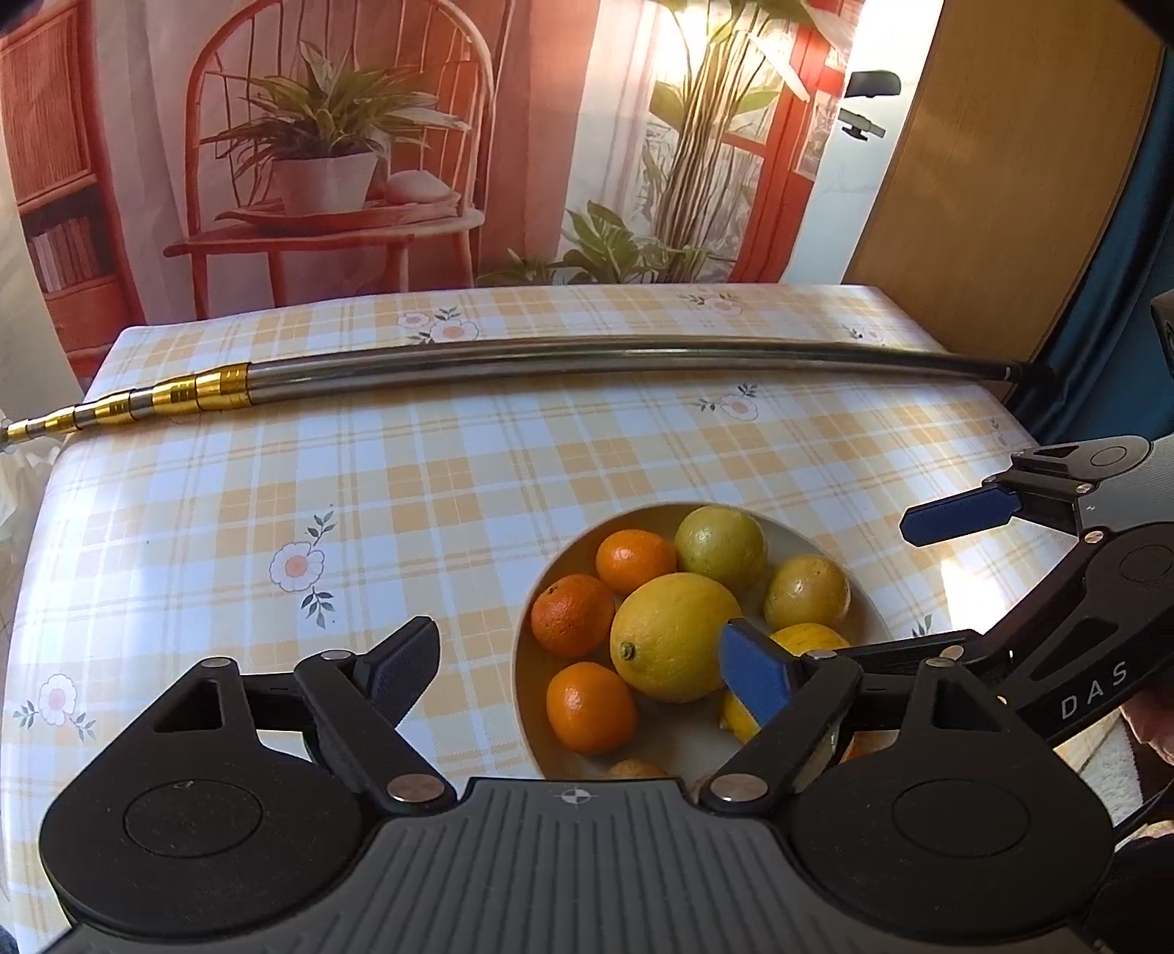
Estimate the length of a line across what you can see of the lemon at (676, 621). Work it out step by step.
Real size ≈ 5.5 cm
Edge pixels: (654, 699), (690, 572)
Size in pixels = √((690 - 654)² + (699 - 572)²) = 132 px
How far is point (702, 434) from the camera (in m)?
0.377
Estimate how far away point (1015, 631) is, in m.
0.102
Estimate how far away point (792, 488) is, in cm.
35.5
